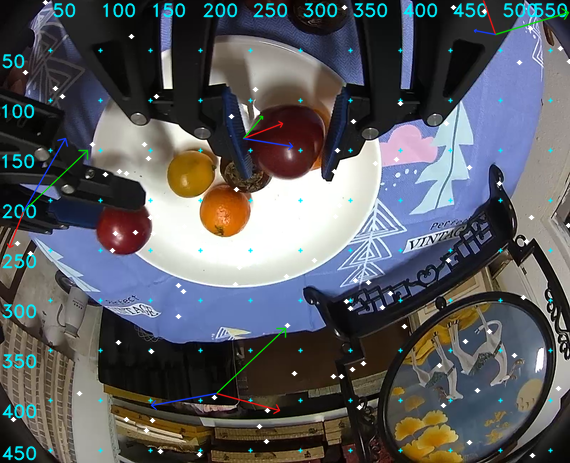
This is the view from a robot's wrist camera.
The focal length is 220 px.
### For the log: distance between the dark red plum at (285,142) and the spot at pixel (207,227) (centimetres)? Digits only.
11.7

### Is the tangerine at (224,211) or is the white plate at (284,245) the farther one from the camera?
white plate

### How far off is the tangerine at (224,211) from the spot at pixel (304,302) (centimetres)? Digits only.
28.2

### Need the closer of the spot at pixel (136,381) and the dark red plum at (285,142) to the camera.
dark red plum at (285,142)

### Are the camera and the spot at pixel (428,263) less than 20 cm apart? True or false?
False.

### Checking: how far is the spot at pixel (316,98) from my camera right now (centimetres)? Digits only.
13.5

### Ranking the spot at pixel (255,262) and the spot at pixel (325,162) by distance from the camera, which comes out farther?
spot at pixel (255,262)

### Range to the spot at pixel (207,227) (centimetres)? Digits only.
17.8

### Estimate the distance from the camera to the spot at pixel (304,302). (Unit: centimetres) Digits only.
39.4

